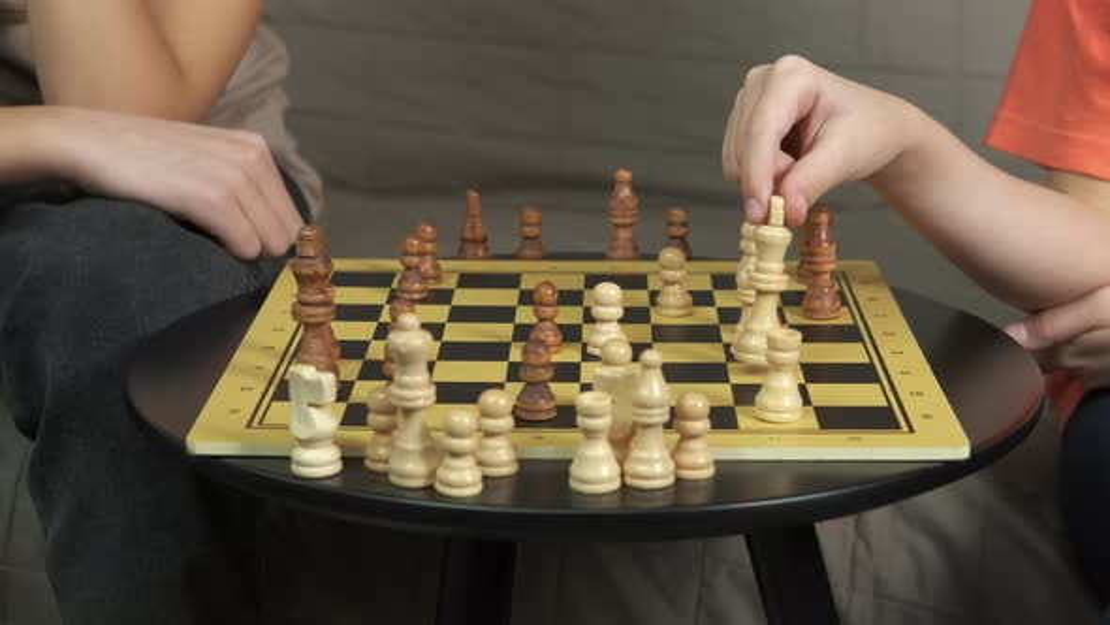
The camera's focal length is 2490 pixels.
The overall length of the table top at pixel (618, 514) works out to 43 cm.
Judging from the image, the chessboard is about 39 cm long.
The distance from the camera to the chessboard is 145 cm.
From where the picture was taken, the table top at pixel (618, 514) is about 119 cm away.
